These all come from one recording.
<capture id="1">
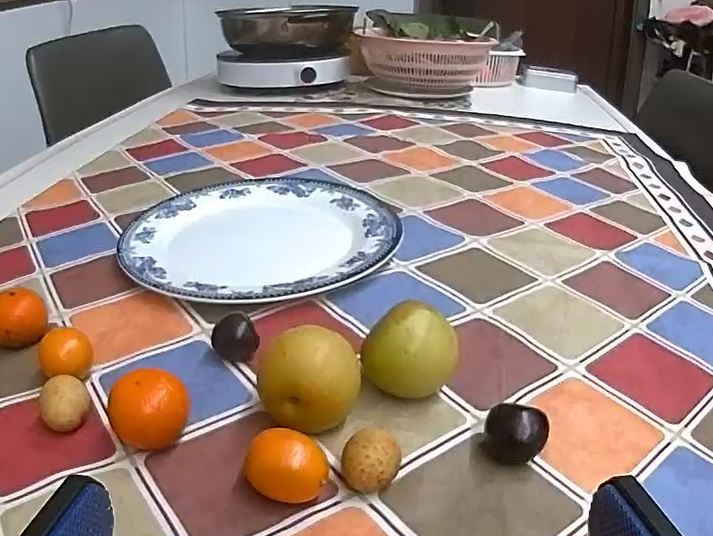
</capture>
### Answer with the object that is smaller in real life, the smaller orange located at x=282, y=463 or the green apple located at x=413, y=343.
The smaller orange.

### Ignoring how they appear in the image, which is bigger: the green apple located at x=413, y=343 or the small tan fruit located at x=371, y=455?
The green apple.

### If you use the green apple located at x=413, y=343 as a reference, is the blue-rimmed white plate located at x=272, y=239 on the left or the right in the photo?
Left.

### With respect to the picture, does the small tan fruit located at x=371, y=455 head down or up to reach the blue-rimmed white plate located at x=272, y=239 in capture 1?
Up.

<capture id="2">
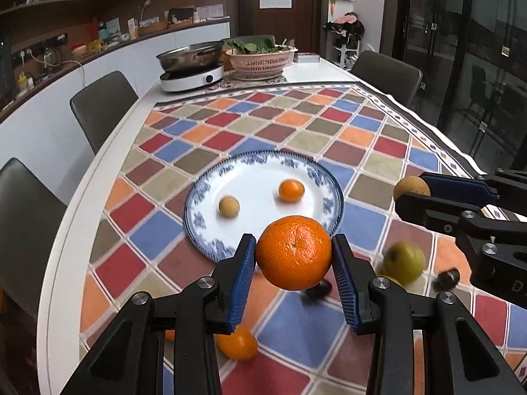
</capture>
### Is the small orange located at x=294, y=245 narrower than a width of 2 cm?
No.

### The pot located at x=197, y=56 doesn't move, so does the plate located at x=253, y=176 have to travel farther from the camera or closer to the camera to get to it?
Farther.

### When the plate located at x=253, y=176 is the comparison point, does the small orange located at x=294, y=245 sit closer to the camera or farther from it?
Closer.

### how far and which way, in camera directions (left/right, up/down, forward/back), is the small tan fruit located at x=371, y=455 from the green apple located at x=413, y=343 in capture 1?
Left 2.1 cm, down 4.3 cm, back 3.8 cm.

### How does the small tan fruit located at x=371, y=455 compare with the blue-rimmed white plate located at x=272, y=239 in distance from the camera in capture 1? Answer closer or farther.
Closer.

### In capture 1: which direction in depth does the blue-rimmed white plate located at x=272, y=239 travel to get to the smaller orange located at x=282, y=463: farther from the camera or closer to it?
Closer.

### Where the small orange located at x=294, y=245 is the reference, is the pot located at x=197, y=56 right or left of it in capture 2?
Left.

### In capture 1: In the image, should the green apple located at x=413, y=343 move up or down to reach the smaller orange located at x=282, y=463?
Down.

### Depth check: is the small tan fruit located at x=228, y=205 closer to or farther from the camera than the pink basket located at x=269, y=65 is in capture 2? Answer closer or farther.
Closer.

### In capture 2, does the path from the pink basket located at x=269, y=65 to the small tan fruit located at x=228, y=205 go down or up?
Down.

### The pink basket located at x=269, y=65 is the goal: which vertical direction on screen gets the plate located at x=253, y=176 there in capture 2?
Up.

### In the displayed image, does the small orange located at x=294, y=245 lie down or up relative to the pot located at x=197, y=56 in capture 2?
Down.

